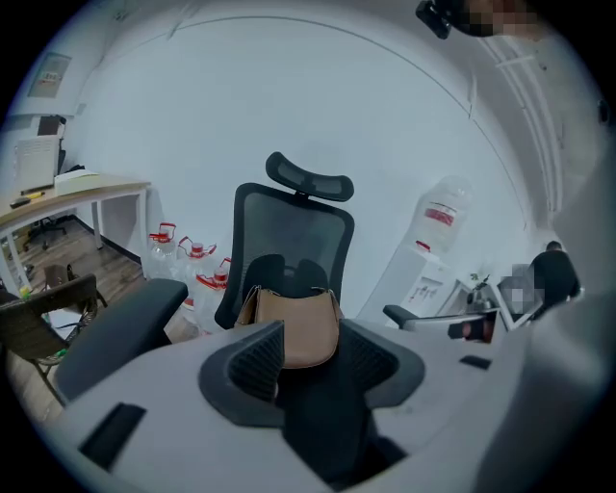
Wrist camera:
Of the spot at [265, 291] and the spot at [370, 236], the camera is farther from the spot at [370, 236].
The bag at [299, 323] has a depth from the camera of forty-three centimetres.
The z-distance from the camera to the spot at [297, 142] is sixty-six centimetres.
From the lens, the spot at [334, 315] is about forty-eight centimetres away.
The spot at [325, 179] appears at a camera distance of fifty-eight centimetres.
